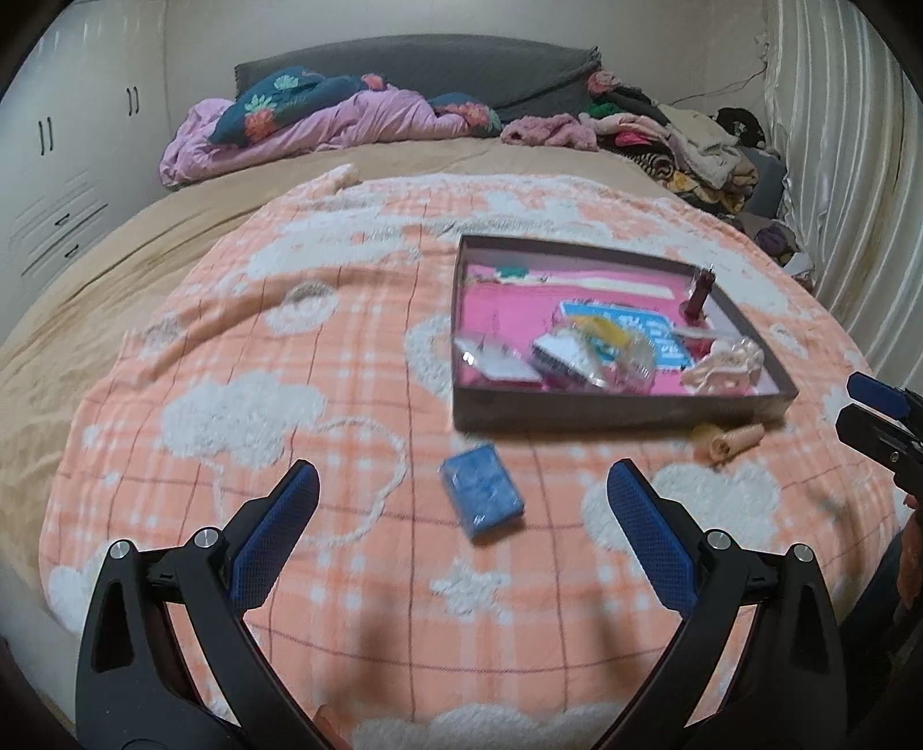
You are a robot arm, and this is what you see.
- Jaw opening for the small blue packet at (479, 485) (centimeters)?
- 3.2 cm, roughly.
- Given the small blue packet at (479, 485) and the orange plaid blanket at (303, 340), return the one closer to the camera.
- The nearer one is the small blue packet.
